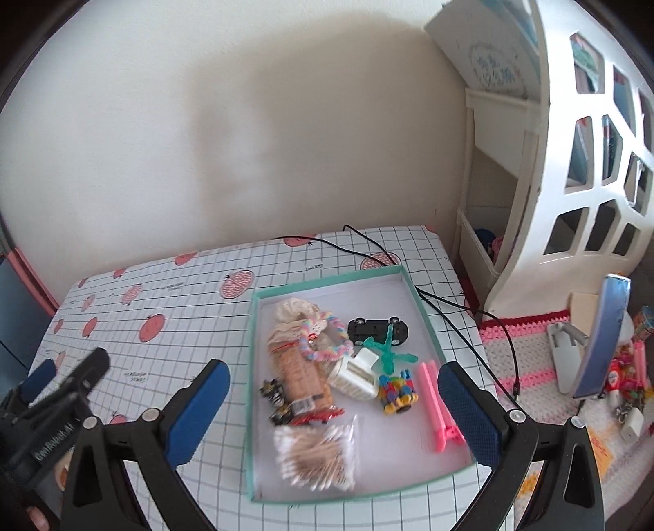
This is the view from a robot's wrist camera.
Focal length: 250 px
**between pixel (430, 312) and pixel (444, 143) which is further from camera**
pixel (444, 143)

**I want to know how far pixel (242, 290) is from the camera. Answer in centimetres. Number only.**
42.7

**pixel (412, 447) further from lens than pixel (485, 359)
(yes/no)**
no

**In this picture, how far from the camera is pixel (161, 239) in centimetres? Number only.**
58.8

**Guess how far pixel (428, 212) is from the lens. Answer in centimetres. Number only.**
52.7

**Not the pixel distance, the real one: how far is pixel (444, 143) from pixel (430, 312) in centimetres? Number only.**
34.1

